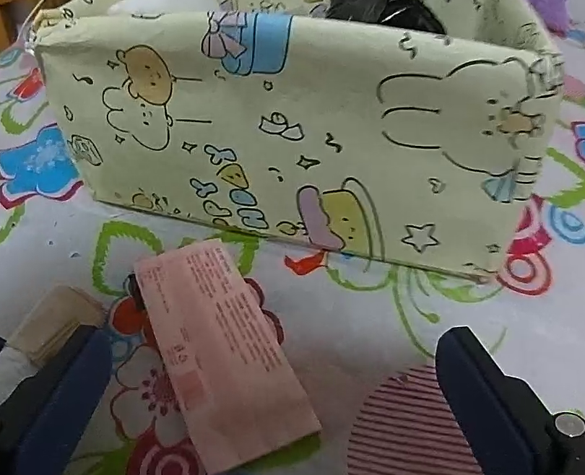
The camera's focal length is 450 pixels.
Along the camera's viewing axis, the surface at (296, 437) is 12.7 cm out.
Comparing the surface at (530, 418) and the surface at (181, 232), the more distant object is the surface at (181, 232).
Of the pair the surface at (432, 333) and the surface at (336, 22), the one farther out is the surface at (432, 333).
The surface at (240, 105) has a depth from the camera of 14.0 cm.
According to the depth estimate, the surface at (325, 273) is 17.5 cm from the camera.
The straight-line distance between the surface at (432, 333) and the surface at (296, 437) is 6.3 cm.
